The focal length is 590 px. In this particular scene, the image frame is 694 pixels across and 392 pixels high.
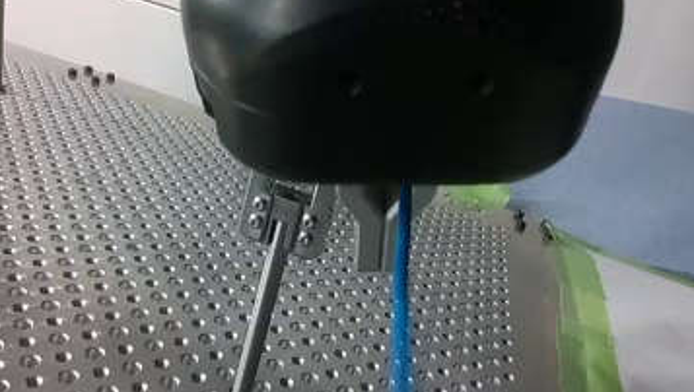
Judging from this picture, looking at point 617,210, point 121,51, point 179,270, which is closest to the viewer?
point 179,270

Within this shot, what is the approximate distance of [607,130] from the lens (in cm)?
95.4

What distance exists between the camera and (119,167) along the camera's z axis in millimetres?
488

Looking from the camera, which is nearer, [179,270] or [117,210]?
[179,270]

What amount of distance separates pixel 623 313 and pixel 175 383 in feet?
1.26

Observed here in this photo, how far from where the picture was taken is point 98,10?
113.6 cm

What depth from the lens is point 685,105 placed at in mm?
1058

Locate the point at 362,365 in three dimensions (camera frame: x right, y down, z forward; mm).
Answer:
(9, 97, 331)

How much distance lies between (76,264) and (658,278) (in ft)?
1.80

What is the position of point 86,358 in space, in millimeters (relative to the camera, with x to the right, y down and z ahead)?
(-125, 78, 279)

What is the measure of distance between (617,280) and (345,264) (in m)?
0.29

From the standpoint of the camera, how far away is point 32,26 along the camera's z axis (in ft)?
3.70

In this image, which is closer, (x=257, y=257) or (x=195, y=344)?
(x=195, y=344)

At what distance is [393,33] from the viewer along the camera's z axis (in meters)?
0.07

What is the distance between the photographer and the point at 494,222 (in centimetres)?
61.6

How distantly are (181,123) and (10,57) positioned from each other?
228 mm

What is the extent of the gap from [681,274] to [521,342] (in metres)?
0.34

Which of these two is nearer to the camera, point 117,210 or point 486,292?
point 117,210

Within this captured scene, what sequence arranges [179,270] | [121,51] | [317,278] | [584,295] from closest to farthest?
[179,270] → [317,278] → [584,295] → [121,51]

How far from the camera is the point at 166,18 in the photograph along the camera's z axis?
115.5 centimetres

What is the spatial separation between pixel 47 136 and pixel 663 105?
3.250ft

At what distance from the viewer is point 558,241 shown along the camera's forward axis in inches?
24.25

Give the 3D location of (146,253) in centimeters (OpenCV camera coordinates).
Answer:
(-12.9, 3.7, 37.8)
